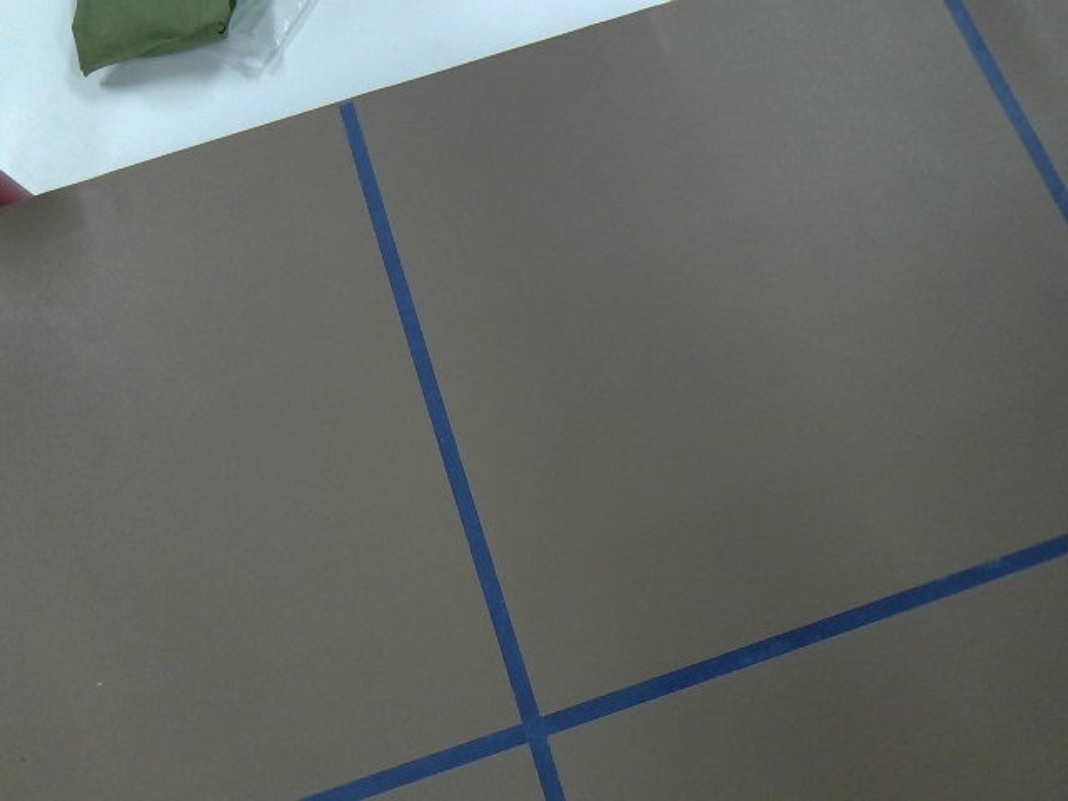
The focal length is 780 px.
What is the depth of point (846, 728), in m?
0.40
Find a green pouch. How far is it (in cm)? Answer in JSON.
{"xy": [152, 32], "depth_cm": 59.2}
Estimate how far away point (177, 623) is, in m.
0.43
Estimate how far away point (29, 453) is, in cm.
45.3
